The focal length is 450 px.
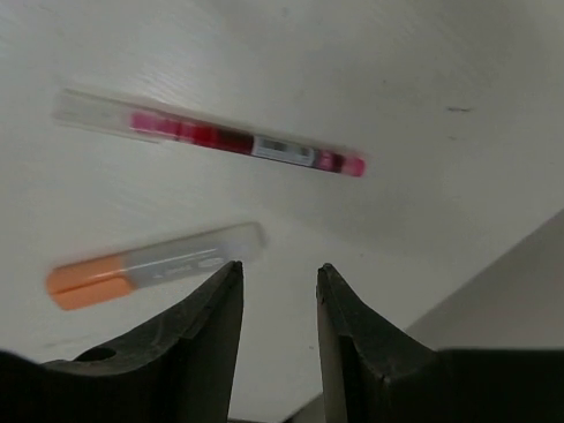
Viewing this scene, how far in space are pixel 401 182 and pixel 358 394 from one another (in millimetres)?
212

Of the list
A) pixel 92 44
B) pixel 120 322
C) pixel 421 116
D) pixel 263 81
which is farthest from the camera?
pixel 120 322

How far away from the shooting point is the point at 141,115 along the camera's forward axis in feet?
0.636

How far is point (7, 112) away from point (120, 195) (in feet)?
0.193

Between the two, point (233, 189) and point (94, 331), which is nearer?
point (233, 189)

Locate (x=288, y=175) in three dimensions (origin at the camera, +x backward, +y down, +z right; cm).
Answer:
(-22.9, -1.8, 0.4)

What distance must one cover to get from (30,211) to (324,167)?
14.4cm

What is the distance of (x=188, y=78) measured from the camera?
18.7 cm

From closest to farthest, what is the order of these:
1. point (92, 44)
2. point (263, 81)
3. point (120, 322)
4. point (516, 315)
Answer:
point (92, 44) → point (263, 81) → point (120, 322) → point (516, 315)

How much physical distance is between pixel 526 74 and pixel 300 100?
0.109m

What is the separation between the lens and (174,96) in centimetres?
19.1

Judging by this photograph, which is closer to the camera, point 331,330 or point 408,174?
point 331,330

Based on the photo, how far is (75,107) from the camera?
18.8 centimetres

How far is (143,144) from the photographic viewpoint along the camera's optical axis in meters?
0.205

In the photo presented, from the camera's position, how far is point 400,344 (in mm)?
80

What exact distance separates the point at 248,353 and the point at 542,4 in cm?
28.4

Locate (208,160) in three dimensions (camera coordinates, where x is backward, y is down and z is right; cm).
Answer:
(-21.6, -2.4, -3.5)

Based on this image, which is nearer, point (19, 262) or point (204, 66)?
point (204, 66)

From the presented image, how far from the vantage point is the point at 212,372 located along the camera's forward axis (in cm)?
9.2

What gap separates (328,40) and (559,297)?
0.867 feet

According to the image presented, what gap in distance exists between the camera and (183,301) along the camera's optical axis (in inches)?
4.22

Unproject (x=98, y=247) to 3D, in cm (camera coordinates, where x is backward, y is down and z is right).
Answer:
(-24.3, 1.9, -9.8)

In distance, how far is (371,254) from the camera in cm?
28.2
